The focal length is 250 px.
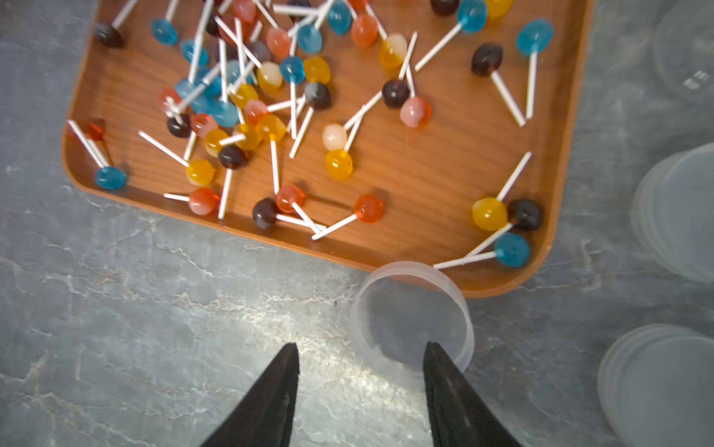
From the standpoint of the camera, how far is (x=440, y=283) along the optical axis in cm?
11.5

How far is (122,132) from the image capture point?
178 mm

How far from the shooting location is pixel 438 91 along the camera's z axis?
136 millimetres

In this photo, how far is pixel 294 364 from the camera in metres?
0.091

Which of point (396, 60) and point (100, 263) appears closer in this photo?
point (396, 60)

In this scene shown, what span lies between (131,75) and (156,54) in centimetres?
2.4

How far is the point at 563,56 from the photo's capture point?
0.405ft

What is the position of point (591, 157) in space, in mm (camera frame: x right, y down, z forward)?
(113, -27, 122)

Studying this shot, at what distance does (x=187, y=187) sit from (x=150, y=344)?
0.098m

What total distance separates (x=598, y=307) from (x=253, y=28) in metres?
0.238

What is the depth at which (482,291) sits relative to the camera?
113mm

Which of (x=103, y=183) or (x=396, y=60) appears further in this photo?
(x=103, y=183)

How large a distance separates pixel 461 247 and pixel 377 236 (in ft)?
0.141

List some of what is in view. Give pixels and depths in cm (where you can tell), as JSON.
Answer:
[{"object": "tray", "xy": [444, 174], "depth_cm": 13.2}, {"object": "small clear lid", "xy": [411, 317]}]

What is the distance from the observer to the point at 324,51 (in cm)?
15.1

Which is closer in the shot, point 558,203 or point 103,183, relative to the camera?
point 558,203

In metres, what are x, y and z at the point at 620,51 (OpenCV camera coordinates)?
(0.129, -0.076, 0.123)

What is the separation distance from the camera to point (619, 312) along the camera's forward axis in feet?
0.374
